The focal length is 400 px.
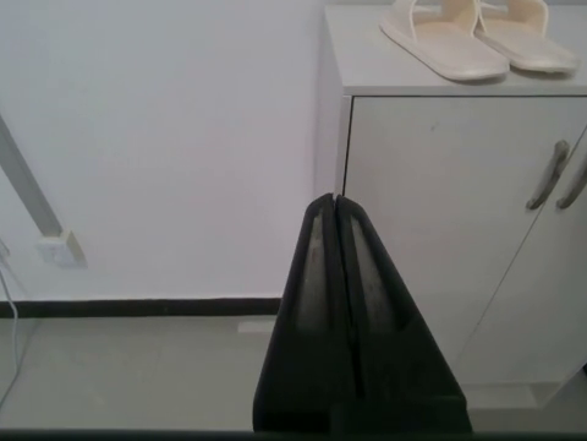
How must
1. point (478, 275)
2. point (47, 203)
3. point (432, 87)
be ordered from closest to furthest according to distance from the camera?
point (432, 87)
point (478, 275)
point (47, 203)

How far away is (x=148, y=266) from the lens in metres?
0.808

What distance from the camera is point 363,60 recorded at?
0.359m

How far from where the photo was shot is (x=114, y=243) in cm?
76.4

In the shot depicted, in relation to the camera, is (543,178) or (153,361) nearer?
(543,178)

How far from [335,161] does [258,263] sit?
478 millimetres

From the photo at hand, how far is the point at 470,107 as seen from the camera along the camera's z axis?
1.136 ft

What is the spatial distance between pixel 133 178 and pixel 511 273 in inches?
23.22

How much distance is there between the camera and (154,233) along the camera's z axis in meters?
0.751

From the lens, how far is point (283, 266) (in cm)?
80.4

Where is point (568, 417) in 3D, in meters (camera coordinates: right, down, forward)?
(0.559, 0.400, 0.783)

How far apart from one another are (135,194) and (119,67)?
0.706 ft

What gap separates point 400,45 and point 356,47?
0.148 feet

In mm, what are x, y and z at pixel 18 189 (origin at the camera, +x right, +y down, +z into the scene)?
(-457, -52, 666)

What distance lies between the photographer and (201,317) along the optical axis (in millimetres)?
907

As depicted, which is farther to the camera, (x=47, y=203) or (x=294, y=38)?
(x=47, y=203)

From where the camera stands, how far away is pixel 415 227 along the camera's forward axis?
0.435 m

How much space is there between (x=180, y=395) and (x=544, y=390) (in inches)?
28.20

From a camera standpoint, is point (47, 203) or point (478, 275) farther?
point (47, 203)

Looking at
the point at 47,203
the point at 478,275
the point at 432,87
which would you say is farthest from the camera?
the point at 47,203

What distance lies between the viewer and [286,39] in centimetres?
54.6

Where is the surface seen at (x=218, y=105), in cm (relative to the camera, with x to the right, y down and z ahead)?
(-11.3, -17.2, 60.1)

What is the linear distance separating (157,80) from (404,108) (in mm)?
387
